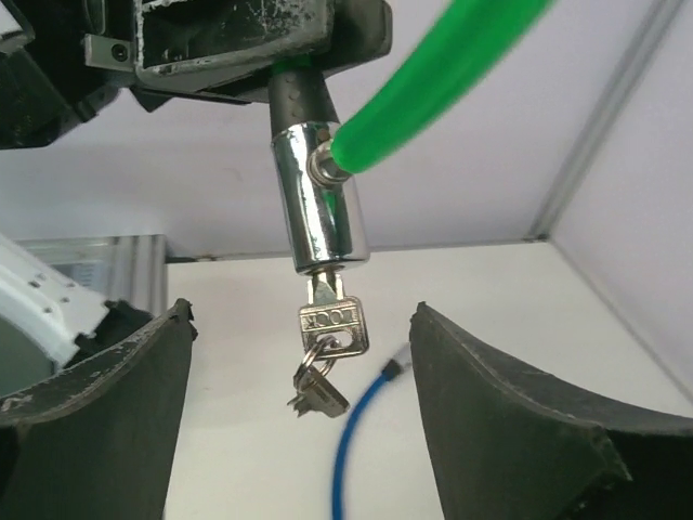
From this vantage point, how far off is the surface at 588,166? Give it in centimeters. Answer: Around 85.6 cm
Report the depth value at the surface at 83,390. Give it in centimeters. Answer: Around 7.7 cm
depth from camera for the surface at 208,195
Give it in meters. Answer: Around 0.726 m
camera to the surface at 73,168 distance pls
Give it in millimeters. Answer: Around 638 mm
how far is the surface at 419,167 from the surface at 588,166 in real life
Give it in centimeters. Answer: Around 30.9 cm
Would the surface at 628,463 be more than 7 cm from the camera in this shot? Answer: Nope
